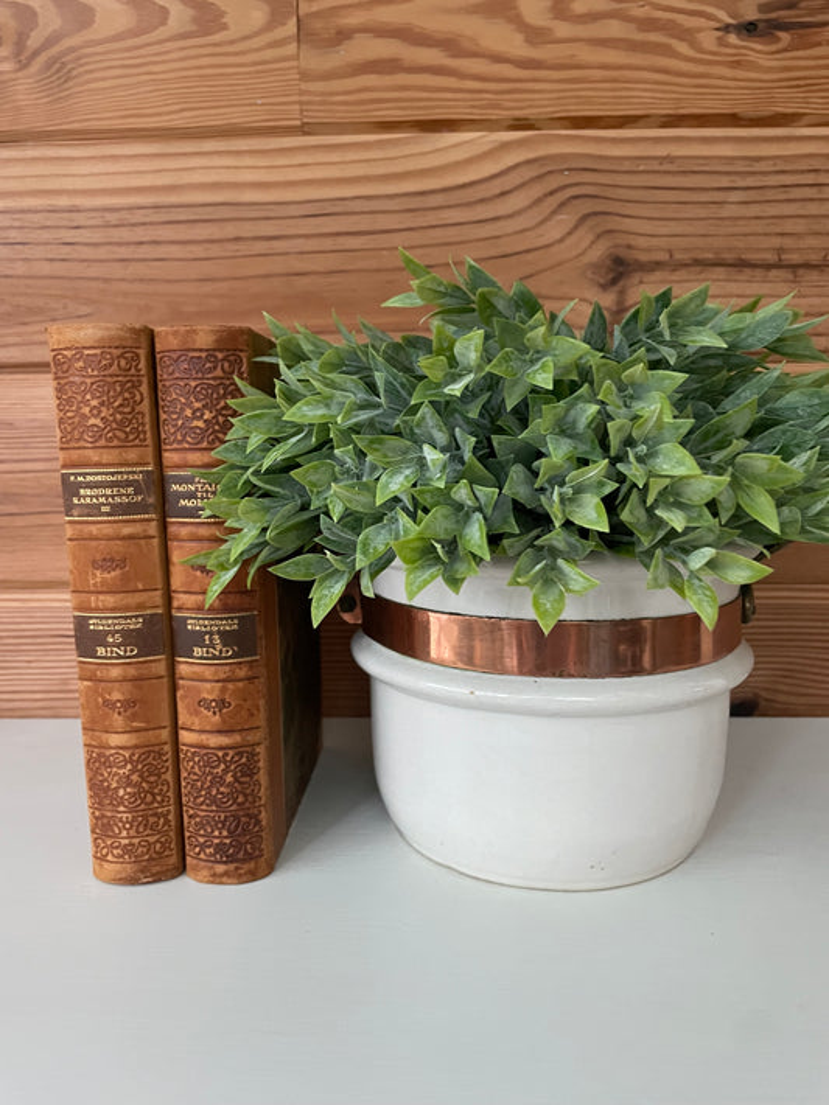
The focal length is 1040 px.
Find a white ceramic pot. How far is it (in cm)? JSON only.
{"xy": [551, 746], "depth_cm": 35.1}
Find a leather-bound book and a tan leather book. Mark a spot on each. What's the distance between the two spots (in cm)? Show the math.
Leather-bound book: at (118, 594), depth: about 37.6 cm
Tan leather book: at (230, 634), depth: about 37.7 cm
Gap across the image: about 4.3 cm
Depth gap = 37.7 - 37.6 = 0.1 cm
Straight-line distance = sqrt(gap across the image^2 + depth gap^2) = sqrt(4.3^2 + 0.1^2) = 4.3 cm
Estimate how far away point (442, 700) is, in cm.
35.8
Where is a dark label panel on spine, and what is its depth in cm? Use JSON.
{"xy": [108, 493], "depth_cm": 37.1}
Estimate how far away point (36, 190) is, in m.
0.519
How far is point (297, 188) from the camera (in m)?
0.513
